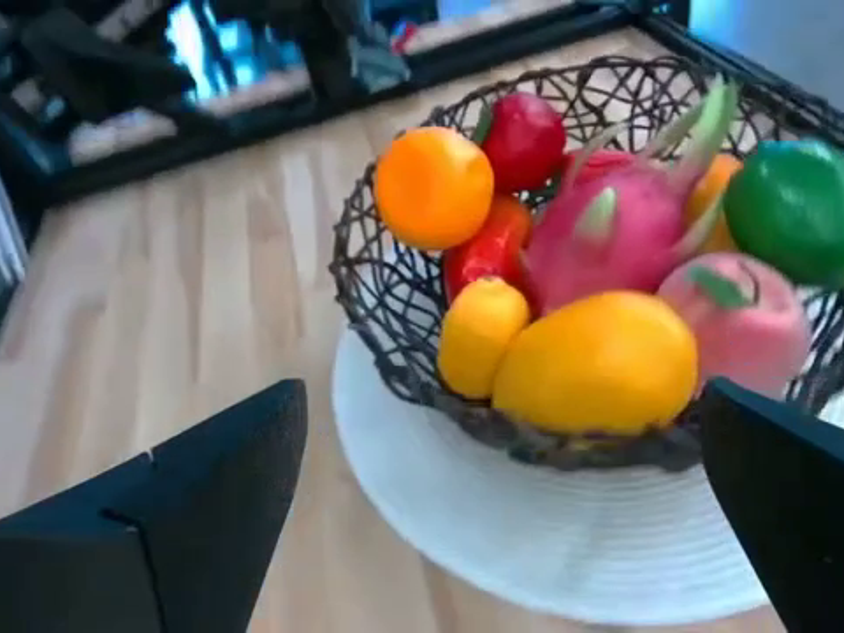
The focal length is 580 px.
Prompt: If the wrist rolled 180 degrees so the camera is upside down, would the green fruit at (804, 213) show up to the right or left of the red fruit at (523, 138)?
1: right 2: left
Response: 2

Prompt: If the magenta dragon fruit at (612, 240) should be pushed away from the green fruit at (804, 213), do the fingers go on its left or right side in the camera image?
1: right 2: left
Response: 1

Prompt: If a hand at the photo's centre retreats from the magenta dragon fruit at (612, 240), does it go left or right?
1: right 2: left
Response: 2

